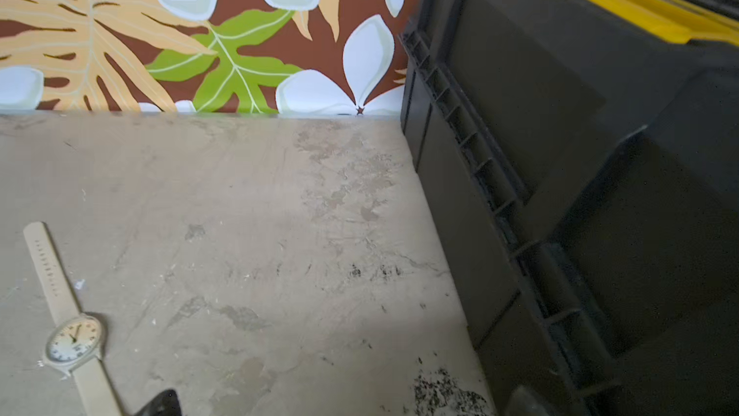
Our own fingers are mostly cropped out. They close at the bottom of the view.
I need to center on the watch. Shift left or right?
Hmm, left.

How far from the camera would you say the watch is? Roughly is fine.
Estimated at 22 cm.

